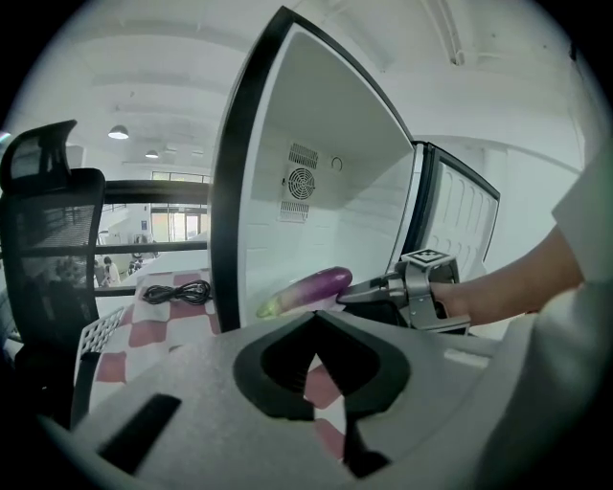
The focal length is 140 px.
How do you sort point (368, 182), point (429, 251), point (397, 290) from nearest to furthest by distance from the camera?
point (397, 290) < point (429, 251) < point (368, 182)

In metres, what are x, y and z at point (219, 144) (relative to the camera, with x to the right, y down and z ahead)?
(-0.065, -0.072, 0.084)

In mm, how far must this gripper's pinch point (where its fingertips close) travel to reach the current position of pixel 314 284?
120

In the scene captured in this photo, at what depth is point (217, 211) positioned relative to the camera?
0.10 m

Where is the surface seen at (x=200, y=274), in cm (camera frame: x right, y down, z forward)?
(-36.4, 10.3, 41.2)

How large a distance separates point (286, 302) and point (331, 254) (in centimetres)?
35.4

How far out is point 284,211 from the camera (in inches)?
14.78

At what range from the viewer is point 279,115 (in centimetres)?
23.5

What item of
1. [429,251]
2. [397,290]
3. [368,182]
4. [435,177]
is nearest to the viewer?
[397,290]

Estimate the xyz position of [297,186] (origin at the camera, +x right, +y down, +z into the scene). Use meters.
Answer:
(-0.032, -0.153, 0.368)

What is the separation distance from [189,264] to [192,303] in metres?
0.22

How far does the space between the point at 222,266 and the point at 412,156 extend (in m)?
0.47

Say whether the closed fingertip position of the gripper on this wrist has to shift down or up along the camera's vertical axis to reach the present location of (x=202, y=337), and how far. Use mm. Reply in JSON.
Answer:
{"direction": "down", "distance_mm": 132}

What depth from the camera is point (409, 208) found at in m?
0.33

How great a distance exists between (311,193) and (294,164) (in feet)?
0.32

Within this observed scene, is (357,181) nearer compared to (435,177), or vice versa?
(435,177)

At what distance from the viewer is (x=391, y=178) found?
1.153ft

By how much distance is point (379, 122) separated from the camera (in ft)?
0.72

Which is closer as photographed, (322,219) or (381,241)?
(381,241)

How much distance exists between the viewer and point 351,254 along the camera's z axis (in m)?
0.48

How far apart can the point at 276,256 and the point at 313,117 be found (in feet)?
1.15

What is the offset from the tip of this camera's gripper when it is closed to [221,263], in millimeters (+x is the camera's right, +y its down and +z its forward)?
(-82, -36, 1)

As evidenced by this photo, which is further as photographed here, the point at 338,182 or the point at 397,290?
the point at 338,182

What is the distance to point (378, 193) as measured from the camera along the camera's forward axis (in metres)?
0.39

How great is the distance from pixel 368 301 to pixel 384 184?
0.33 metres

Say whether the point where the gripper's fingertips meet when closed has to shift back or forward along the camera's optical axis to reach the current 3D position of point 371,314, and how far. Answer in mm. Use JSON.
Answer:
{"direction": "forward", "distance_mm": 95}

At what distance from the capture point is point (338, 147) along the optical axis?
37.3cm
